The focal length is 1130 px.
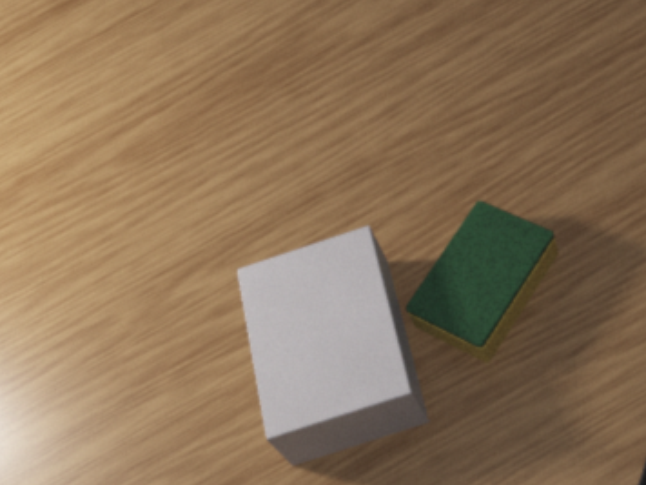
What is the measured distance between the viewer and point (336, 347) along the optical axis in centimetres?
85.3

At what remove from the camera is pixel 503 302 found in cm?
85.7

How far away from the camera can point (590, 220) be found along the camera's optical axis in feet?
2.979

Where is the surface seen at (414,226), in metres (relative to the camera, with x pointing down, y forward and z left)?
(-0.014, 0.958, -0.077)

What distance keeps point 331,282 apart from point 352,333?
0.164ft

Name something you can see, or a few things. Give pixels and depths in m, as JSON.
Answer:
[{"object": "box", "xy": [329, 347], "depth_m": 0.855}, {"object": "sponge", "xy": [483, 280], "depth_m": 0.872}]

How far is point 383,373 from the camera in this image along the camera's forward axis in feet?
2.721

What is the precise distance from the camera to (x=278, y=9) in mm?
1136

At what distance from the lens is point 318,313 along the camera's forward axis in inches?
34.38

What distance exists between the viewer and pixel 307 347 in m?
0.861

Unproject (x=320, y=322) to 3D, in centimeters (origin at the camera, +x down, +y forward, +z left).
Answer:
(6.1, 86.9, 0.2)

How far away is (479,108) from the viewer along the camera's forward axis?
100.0 cm
